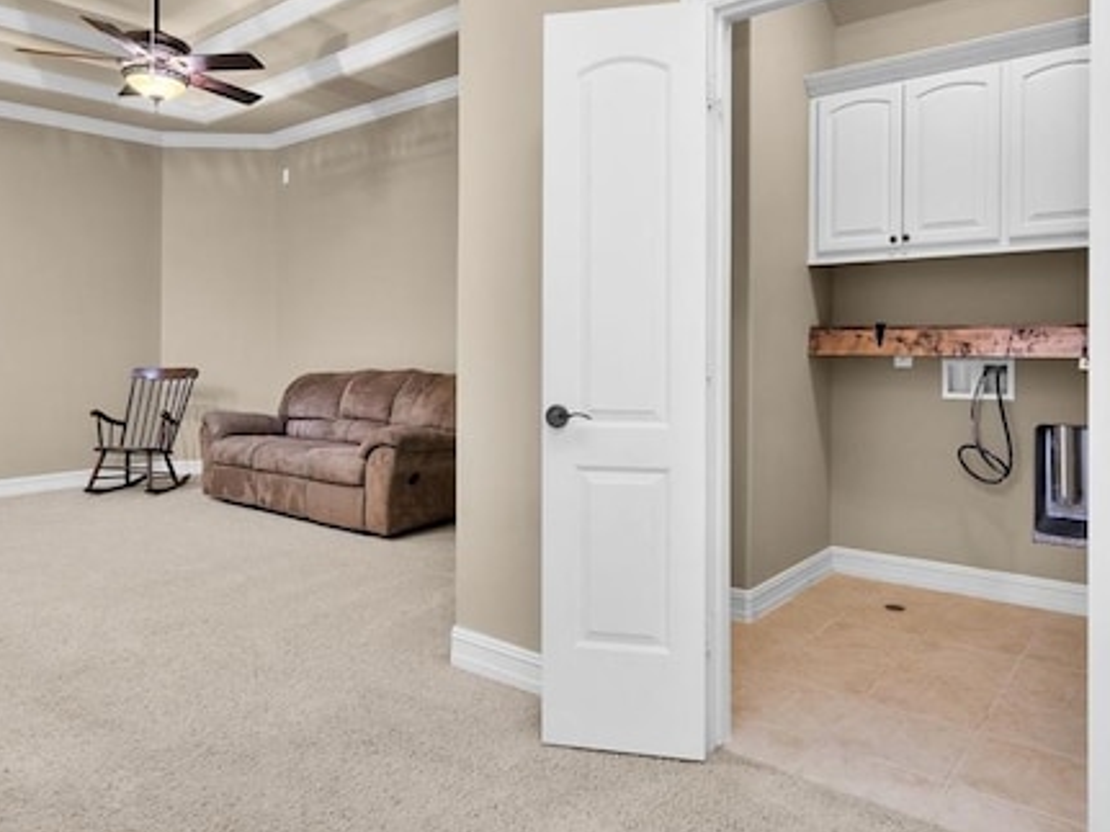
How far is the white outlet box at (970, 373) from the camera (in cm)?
380.9
